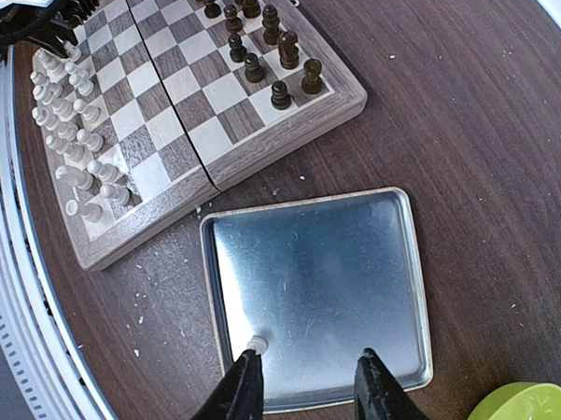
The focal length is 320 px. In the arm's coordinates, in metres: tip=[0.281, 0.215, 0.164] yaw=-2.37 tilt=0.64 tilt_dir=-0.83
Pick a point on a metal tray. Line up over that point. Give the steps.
Metal tray: pixel (315, 275)
Where the gripper would land: (305, 306)
Error right in the image ≈ 0.010 m
Error up in the image ≈ 0.024 m
Image right, in the arm's axes = (cos(yaw), sin(yaw)) = (cos(-2.37), sin(-2.37)) = (-0.717, -0.697)
Image up, in the arm's axes = (-sin(yaw), cos(yaw)) = (0.697, -0.717)
Move = error right × image right + error up × image up = 0.010 × (-0.717, -0.697) + 0.024 × (0.697, -0.717) = (0.010, -0.024) m
Target = tip + move = (0.281, 0.215) + (0.010, -0.024) = (0.291, 0.191) m
Length of the move = √(0.010² + (-0.024)²) = 0.026 m
Lined up to begin with (within 0.02 m)? 0.026 ≥ 0.02, so no
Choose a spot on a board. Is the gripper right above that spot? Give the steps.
Board: pixel (185, 126)
Where the gripper would land: (305, 306)
Error right in the image ≈ -0.095 m
Error up in the image ≈ 0.142 m
Image right, in the arm's axes = (cos(yaw), sin(yaw)) = (cos(-2.37), sin(-2.37)) = (-0.717, -0.697)
Image up, in the arm's axes = (-sin(yaw), cos(yaw)) = (0.697, -0.717)
Move = error right × image right + error up × image up = -0.095 × (-0.717, -0.697) + 0.142 × (0.697, -0.717) = (0.167, -0.036) m
Target = tip + move = (0.281, 0.215) + (0.167, -0.036) = (0.448, 0.179) m
Length of the move = √(0.167² + (-0.036)²) = 0.171 m
Lined up (within 0.02 m)? 0.171 ≥ 0.02, so no
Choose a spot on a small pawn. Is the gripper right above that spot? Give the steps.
Small pawn: pixel (90, 140)
Where the gripper would land: (305, 306)
Error right in the image ≈ -0.181 m
Error up in the image ≈ 0.132 m
Image right, in the arm's axes = (cos(yaw), sin(yaw)) = (cos(-2.37), sin(-2.37)) = (-0.717, -0.697)
Image up, in the arm's axes = (-sin(yaw), cos(yaw)) = (0.697, -0.717)
Move = error right × image right + error up × image up = -0.181 × (-0.717, -0.697) + 0.132 × (0.697, -0.717) = (0.222, 0.032) m
Target = tip + move = (0.281, 0.215) + (0.222, 0.032) = (0.503, 0.247) m
Length of the move = √(0.222² + 0.032²) = 0.224 m
Lined up (within 0.02 m)? 0.224 ≥ 0.02, so no
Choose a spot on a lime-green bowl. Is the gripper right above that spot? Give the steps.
Lime-green bowl: pixel (539, 405)
Where the gripper would land: (305, 306)
Error right in the image ≈ 0.219 m
Error up in the image ≈ -0.122 m
Image right, in the arm's axes = (cos(yaw), sin(yaw)) = (cos(-2.37), sin(-2.37)) = (-0.717, -0.697)
Image up, in the arm's axes = (-sin(yaw), cos(yaw)) = (0.697, -0.717)
Move = error right × image right + error up × image up = 0.219 × (-0.717, -0.697) + (-0.122) × (0.697, -0.717) = (-0.242, -0.065) m
Target = tip + move = (0.281, 0.215) + (-0.242, -0.065) = (0.039, 0.150) m
Length of the move = √((-0.242)² + (-0.065)²) = 0.251 m
Lined up (within 0.02 m)? 0.251 ≥ 0.02, so no
